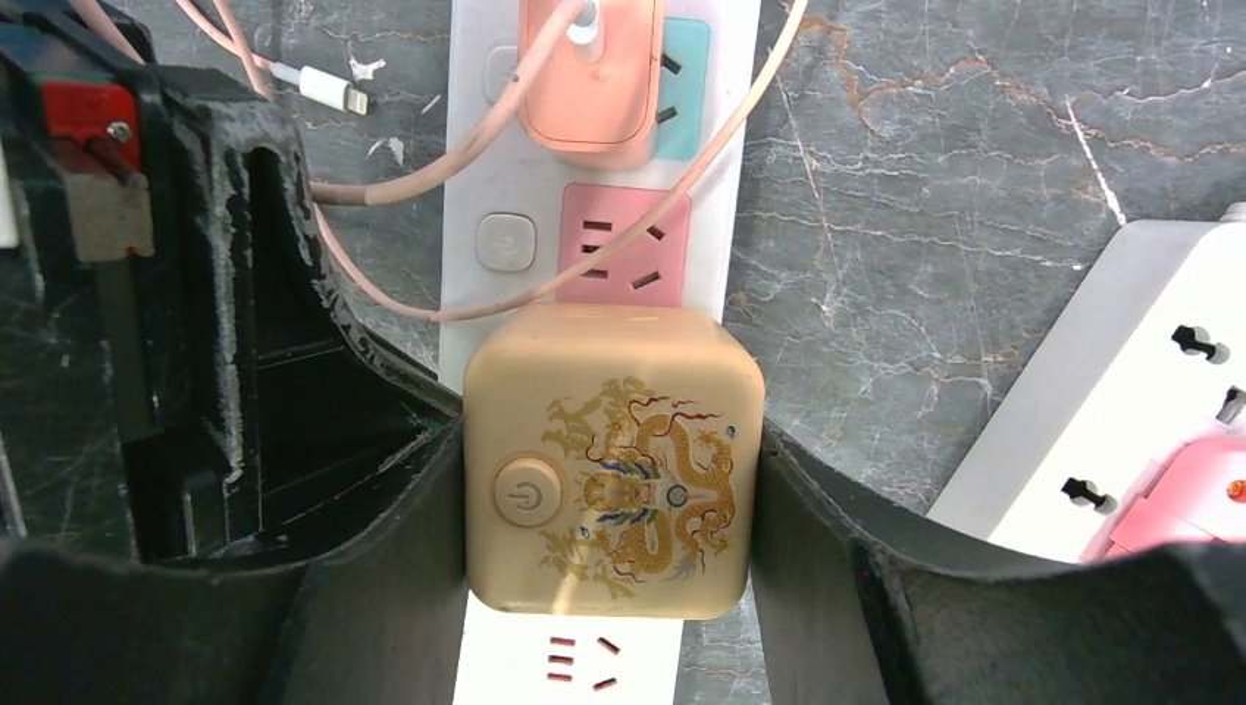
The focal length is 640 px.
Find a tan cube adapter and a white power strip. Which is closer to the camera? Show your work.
Tan cube adapter: at (616, 389), depth ≈ 11.5 cm
White power strip: at (1118, 392), depth ≈ 17.2 cm
Depths: 11.5 < 17.2
Closer: tan cube adapter
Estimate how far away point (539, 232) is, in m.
0.169
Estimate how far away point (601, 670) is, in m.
0.194
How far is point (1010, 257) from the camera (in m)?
0.195
